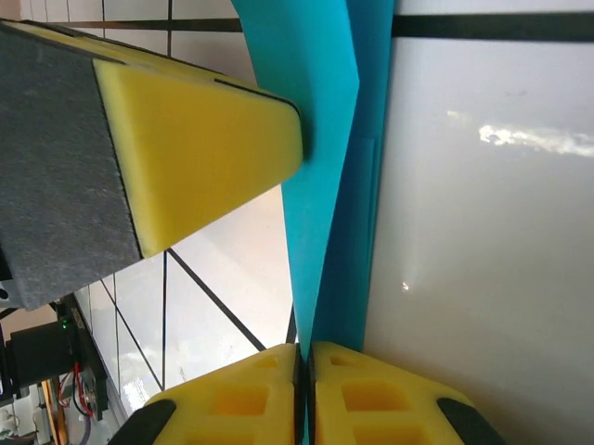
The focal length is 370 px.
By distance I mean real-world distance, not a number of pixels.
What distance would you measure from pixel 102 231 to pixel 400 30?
70 mm

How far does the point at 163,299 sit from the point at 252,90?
0.148m

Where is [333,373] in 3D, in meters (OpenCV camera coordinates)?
(0.007, 0.029, 0.072)

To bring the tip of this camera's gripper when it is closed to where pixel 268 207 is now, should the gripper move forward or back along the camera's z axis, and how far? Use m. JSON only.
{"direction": "forward", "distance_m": 0.020}

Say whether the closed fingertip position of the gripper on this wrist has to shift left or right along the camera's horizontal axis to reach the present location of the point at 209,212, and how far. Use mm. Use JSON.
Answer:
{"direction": "left", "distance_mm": 19}

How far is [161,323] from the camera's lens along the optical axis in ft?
0.687

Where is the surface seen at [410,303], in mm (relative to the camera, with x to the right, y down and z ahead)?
(24, 17, 79)

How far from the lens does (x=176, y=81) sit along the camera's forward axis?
0.208ft

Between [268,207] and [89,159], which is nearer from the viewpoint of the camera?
[89,159]

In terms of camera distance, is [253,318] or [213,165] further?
[253,318]

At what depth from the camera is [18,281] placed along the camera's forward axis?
0.250 ft

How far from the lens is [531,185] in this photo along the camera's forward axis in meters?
0.058

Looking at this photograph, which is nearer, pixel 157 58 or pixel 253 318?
pixel 157 58

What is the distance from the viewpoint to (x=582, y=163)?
0.173 ft

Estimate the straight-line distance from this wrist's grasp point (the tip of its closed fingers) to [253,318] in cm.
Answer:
3.9

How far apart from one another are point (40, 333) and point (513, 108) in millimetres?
490

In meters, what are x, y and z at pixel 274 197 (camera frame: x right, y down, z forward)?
(-0.007, -0.009, 0.110)

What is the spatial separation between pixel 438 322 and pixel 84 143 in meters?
0.075

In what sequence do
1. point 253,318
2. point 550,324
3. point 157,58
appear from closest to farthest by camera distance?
point 550,324, point 157,58, point 253,318

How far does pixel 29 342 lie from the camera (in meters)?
0.391

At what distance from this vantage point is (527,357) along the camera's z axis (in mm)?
62

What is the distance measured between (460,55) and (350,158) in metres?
0.028

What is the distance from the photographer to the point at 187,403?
0.063 metres

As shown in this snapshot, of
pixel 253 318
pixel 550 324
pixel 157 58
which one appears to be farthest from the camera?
pixel 253 318

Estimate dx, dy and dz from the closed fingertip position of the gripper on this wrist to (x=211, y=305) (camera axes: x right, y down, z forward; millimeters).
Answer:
(-38, -1, 61)

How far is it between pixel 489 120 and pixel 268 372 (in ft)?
0.203

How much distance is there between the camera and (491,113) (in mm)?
61
